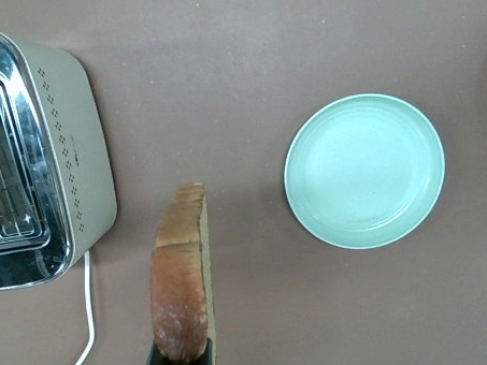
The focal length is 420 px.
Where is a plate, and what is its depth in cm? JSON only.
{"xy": [366, 163], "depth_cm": 53.9}
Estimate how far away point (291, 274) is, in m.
0.586
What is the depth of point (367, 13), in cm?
50.1
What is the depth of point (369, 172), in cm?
54.1
